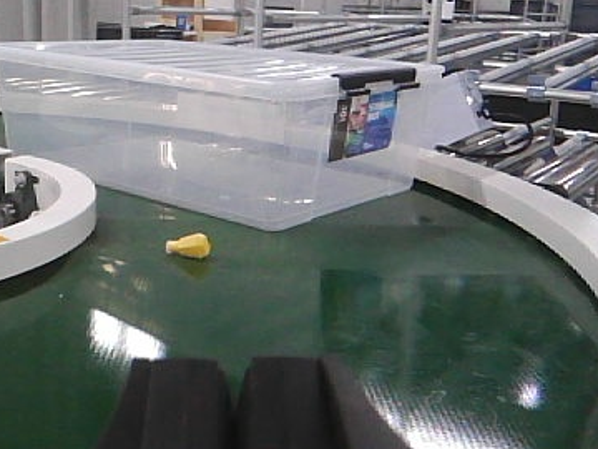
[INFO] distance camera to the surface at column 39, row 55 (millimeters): 1117
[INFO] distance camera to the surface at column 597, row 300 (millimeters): 781
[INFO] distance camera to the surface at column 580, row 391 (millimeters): 605
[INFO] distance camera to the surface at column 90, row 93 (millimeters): 1081
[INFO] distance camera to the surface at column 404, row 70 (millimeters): 1071
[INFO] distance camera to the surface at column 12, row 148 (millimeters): 1234
